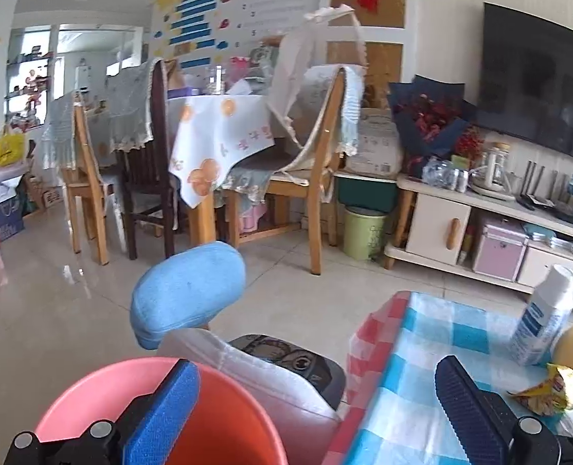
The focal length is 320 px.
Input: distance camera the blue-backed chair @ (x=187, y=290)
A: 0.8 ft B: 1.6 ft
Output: B: 1.6 ft
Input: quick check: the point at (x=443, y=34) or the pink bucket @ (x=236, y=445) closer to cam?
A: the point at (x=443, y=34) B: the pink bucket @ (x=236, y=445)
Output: B: the pink bucket @ (x=236, y=445)
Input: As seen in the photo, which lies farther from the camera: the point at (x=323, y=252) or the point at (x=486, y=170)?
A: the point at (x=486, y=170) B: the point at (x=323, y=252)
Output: B: the point at (x=323, y=252)
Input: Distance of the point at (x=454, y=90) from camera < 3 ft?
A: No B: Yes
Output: A: No
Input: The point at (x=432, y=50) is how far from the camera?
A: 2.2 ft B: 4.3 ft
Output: B: 4.3 ft
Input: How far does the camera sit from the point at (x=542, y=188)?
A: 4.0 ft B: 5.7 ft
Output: A: 4.0 ft
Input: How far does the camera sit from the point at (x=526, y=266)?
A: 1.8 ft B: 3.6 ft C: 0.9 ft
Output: B: 3.6 ft
